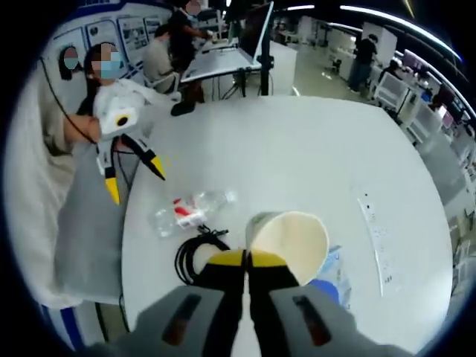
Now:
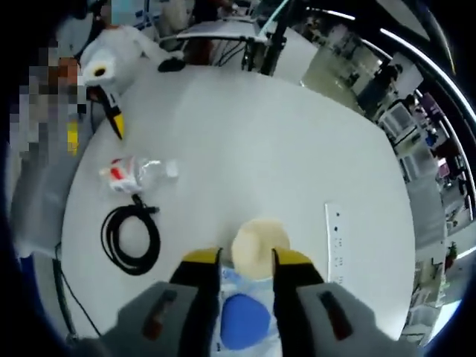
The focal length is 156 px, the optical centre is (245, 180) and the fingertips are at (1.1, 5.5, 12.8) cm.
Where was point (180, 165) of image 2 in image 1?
[231, 191]
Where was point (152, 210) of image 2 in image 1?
[220, 233]
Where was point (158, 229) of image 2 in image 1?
[230, 247]
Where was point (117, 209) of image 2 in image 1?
[186, 242]
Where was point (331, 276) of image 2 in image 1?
[376, 246]
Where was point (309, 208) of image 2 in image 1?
[342, 197]
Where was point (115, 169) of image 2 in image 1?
[179, 208]
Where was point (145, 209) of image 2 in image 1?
[215, 234]
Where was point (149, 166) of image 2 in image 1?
[204, 198]
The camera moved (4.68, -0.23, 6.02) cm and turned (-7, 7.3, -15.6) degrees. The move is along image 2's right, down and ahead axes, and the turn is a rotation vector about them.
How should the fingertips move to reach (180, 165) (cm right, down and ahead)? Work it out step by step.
In image 1: (231, 191)
Lens distortion: too large to triangulate
Depth ≈ 26.3 cm
Right of the camera ≈ -11.7 cm
Down from the camera ≈ -2.7 cm
From the fingertips = (right, down, depth) - fingertips = (-11.7, -2.7, 26.3) - (1.1, 5.5, 12.8) = (-12.8, -8.2, 13.5) cm
Would closing now pinch that exact spot? no
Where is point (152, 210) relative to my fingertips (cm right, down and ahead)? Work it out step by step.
In image 1: (220, 233)
Lens distortion: too large to triangulate
Depth ≈ 20.6 cm
Right of the camera ≈ -14.3 cm
Down from the camera ≈ 4.7 cm
From the fingertips = (right, down, depth) - fingertips = (-14.3, 4.7, 20.6) - (1.1, 5.5, 12.8) = (-15.4, -0.8, 7.8) cm
Would closing now pinch that exact spot? no
